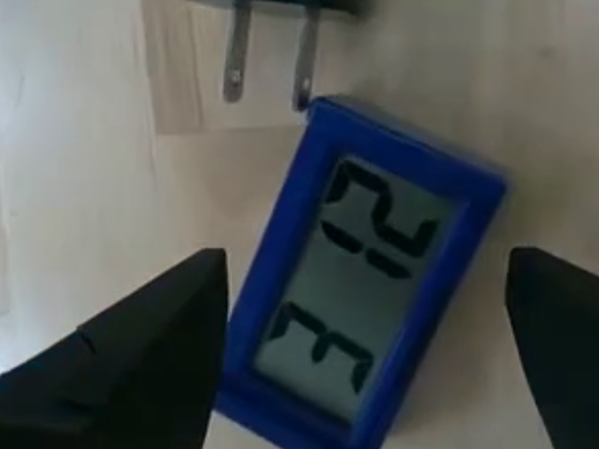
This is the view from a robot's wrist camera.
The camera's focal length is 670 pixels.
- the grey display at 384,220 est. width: 1.9 centimeters
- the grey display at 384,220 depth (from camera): 10.6 centimeters
